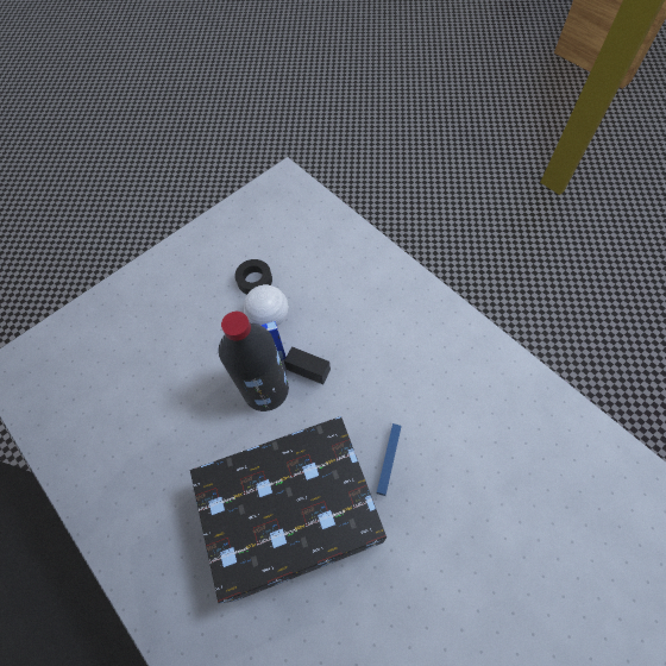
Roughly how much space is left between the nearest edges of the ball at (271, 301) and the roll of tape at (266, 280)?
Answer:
roughly 16 mm
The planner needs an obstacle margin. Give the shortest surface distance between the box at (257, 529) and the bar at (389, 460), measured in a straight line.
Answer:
roughly 14 mm
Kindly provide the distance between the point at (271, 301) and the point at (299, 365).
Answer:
roughly 102 mm
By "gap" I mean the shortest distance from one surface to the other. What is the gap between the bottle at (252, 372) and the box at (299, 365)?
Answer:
roughly 8 mm
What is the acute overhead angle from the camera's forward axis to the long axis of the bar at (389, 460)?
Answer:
roughly 21°
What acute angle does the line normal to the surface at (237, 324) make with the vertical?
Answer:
roughly 0°
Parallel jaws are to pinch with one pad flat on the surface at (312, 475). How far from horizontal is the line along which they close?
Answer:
roughly 90°
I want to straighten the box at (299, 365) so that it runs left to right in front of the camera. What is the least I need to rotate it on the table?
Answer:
roughly 24°
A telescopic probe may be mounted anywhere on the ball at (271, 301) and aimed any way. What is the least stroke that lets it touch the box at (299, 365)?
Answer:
roughly 44 mm
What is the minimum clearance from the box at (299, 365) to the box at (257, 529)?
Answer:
roughly 78 mm
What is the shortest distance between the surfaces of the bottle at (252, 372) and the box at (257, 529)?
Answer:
roughly 68 mm
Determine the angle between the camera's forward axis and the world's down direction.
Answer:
roughly 27°
